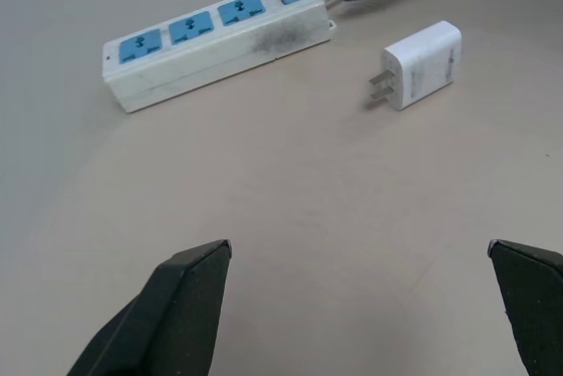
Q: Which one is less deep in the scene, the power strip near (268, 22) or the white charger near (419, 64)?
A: The white charger, it seems.
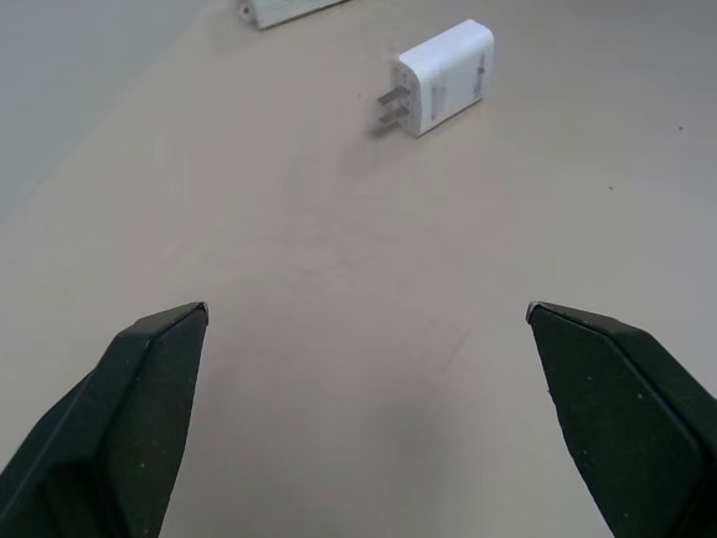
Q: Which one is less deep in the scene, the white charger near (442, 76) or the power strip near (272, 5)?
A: The white charger, it seems.
